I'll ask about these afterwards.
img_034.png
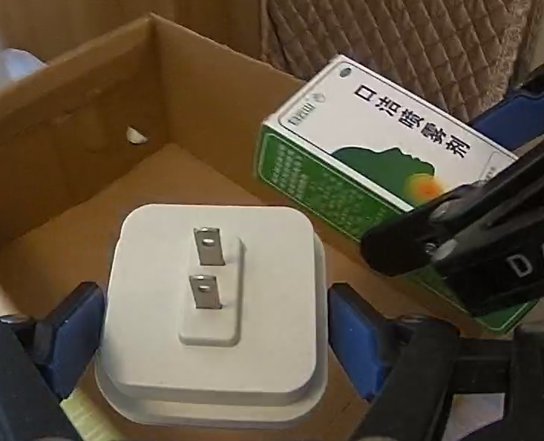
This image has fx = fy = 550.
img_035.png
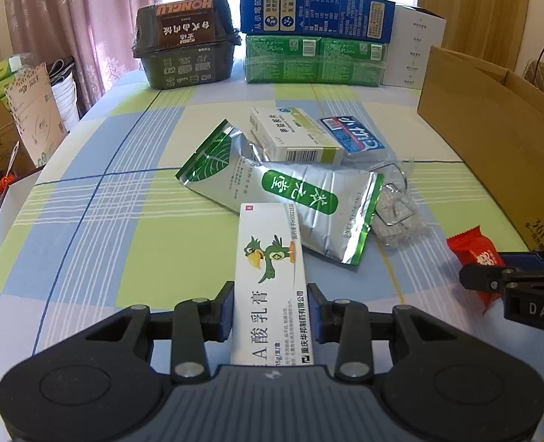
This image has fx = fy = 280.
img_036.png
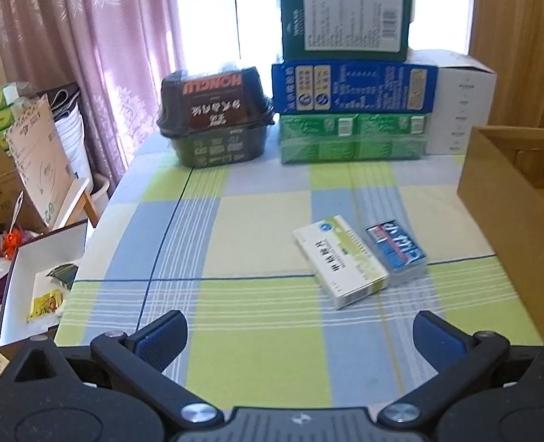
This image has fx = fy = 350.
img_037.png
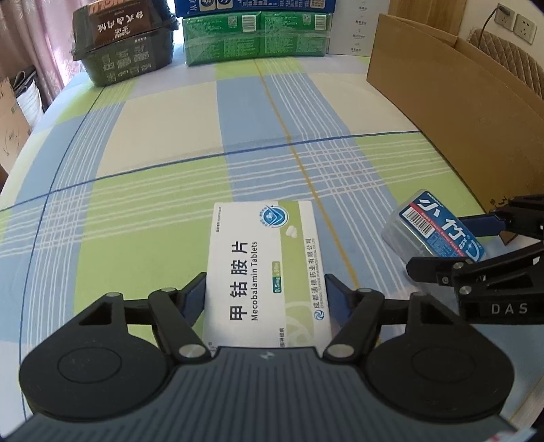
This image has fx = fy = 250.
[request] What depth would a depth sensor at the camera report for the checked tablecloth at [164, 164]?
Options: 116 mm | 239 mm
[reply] 239 mm
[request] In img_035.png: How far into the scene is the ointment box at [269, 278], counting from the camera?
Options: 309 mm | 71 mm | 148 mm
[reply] 148 mm
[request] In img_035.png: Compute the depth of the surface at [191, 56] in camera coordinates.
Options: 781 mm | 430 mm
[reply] 430 mm
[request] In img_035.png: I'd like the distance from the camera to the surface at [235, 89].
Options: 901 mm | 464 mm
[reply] 464 mm
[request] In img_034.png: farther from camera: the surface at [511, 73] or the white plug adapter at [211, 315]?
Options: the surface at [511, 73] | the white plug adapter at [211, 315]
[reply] the surface at [511, 73]
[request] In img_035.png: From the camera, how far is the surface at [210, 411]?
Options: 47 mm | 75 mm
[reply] 47 mm
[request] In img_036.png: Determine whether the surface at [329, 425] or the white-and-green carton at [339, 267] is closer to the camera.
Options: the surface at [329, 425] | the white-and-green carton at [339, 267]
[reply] the surface at [329, 425]
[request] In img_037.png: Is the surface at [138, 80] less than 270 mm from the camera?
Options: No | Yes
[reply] No
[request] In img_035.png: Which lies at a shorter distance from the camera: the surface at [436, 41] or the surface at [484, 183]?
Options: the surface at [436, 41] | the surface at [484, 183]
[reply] the surface at [484, 183]
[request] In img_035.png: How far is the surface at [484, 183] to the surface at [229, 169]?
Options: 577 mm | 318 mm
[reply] 318 mm
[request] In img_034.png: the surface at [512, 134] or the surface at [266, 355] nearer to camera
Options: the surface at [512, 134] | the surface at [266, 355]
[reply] the surface at [266, 355]
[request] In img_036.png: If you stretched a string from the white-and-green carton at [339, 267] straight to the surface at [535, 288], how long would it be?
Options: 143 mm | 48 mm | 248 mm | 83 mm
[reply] 248 mm
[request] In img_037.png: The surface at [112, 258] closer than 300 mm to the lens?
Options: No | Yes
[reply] Yes
